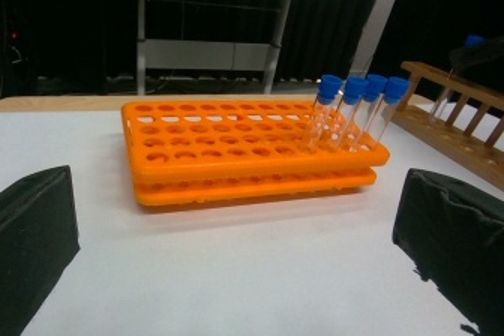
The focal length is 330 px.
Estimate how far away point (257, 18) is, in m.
2.142
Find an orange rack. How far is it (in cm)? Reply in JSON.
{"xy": [216, 150], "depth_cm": 27.8}
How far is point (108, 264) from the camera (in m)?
0.227
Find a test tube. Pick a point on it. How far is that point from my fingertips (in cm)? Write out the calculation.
Where the fingertips would meet: pixel (231, 188), depth ≈ 11.4 cm
Test tube: pixel (396, 86), depth ≈ 27.2 cm
Ahead = object depth - fingertip depth = 27.2 - 11.4 = 15.8 cm
Right of the fingertips ≈ 15.2 cm
Down from the fingertips ≈ -7.6 cm
Distance = √(ahead² + right² + down²) = √(15.8² + 15.2² + (-7.6)²) = 23.2 cm
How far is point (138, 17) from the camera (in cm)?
156.3
